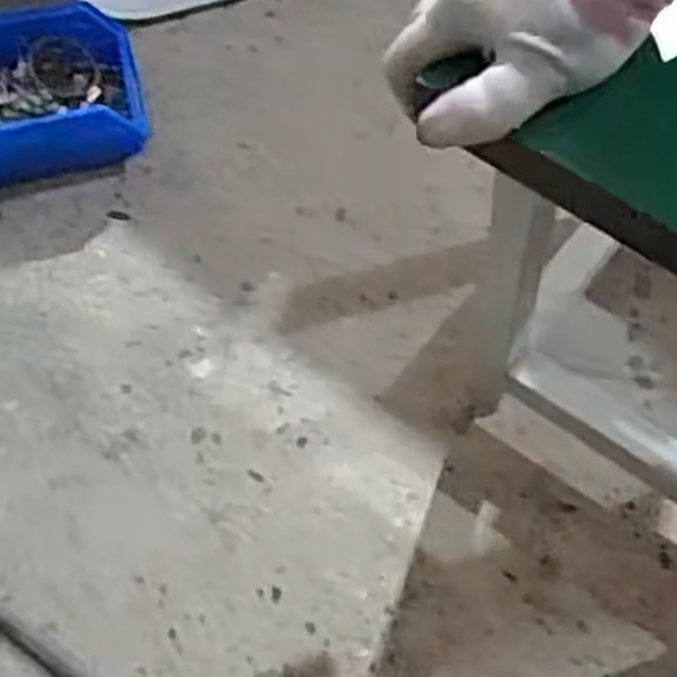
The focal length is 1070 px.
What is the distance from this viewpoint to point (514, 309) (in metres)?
0.744

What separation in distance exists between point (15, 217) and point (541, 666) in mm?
483

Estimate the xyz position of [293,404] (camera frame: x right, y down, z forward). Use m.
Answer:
(-0.029, 0.045, 0.717)

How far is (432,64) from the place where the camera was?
455mm

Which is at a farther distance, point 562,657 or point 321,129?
point 321,129

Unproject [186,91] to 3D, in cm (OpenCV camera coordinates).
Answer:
(-11.7, -19.1, 84.9)

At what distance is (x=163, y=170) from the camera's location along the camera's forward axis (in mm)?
811

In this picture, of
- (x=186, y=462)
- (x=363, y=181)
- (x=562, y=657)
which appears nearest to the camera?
(x=562, y=657)

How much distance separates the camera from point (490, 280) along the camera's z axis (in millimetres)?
755

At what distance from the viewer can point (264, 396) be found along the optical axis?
720 millimetres

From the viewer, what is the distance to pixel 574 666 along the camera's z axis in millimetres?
622

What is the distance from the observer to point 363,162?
807mm

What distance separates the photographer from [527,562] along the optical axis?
25.80 inches

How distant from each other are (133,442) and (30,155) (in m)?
0.224

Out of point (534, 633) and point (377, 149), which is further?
point (377, 149)

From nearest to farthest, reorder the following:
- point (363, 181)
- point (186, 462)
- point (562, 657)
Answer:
point (562, 657)
point (186, 462)
point (363, 181)

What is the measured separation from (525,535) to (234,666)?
19.5cm

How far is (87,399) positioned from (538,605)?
0.323 m

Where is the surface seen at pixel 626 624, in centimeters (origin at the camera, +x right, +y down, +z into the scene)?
(17.6, 17.4, 63.3)

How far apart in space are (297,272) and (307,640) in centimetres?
25.9

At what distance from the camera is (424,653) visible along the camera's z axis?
630mm

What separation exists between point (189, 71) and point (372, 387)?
313 mm
